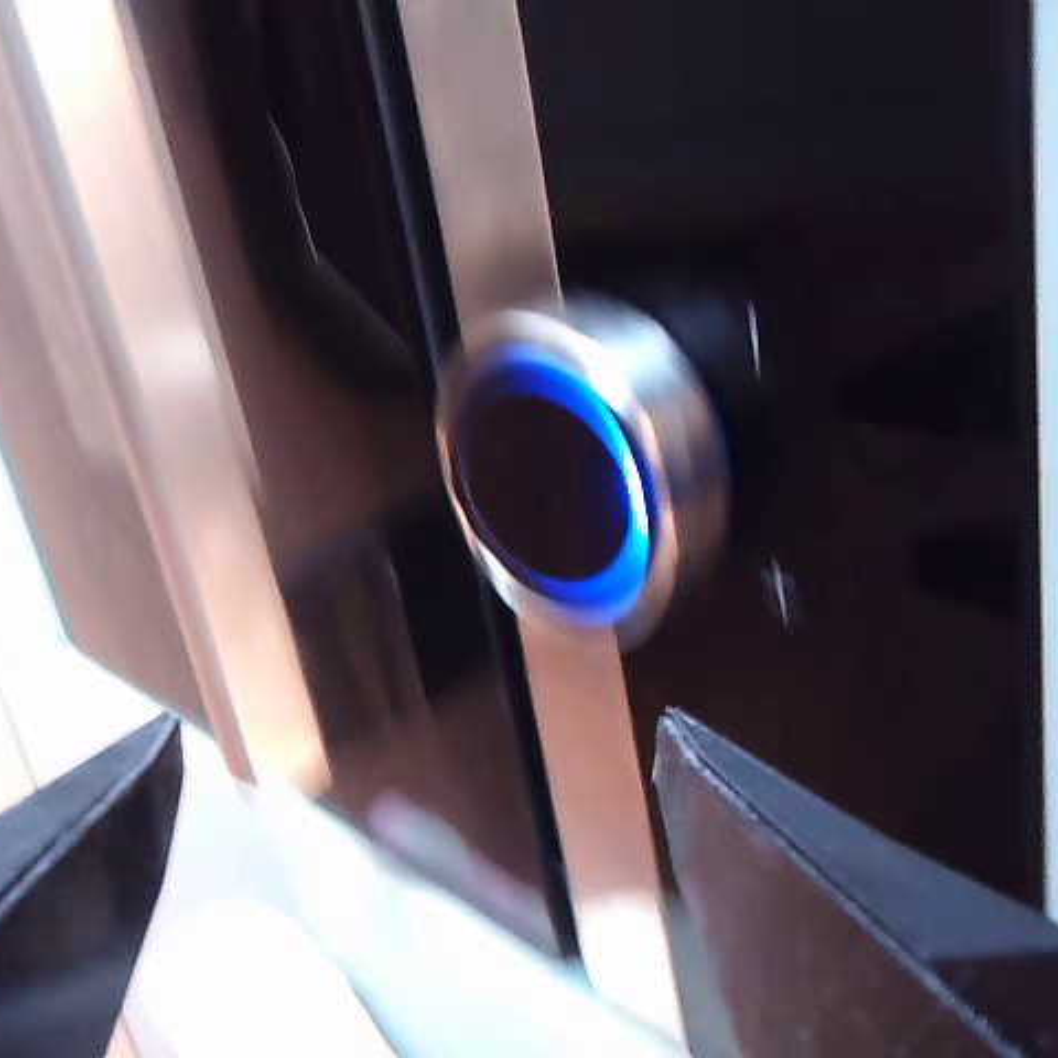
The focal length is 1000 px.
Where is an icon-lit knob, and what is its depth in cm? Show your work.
Pixel: (583, 457)
Endpoints: (558, 312), (614, 626)
Apparent size = √((614 - 558)² + (626 - 312)²) = 319 px
Real size ≈ 5.0 cm
Depth = focal length × real size / apparent size = 1000 × 5.0 / 319 = 15.7 cm
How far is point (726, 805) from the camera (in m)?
0.107
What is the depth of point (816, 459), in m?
0.141
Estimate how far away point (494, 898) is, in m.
0.250
